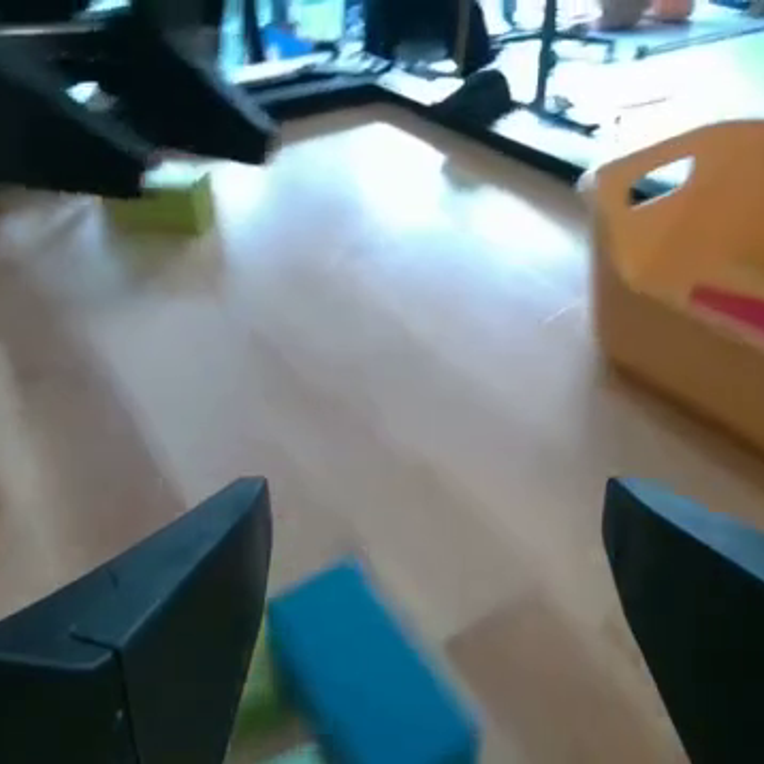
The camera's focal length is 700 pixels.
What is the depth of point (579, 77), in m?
3.440
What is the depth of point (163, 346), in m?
0.338
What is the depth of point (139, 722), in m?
0.063
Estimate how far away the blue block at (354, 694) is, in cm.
17.0
